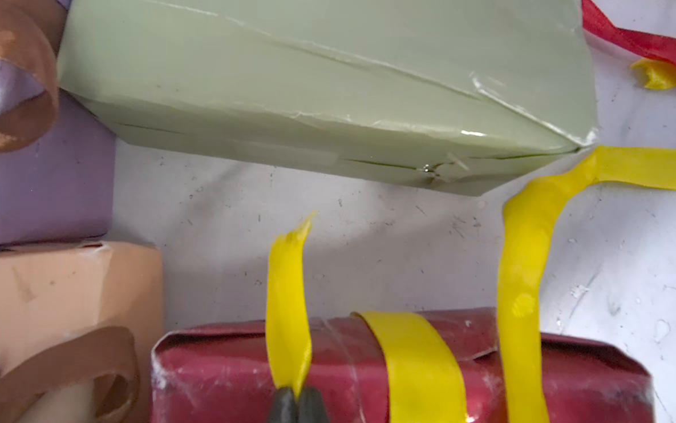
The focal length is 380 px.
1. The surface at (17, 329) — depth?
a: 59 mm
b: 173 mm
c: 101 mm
c
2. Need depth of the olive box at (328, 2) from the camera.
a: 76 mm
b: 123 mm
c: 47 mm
b
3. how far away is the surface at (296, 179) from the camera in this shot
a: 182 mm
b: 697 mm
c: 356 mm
a
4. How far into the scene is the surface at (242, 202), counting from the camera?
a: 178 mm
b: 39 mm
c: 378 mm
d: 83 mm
a
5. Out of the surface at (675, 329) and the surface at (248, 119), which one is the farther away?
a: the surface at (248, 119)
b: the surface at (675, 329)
b
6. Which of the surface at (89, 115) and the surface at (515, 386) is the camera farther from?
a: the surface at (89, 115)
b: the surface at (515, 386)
a
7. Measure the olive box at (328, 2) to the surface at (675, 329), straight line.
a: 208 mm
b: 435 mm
a
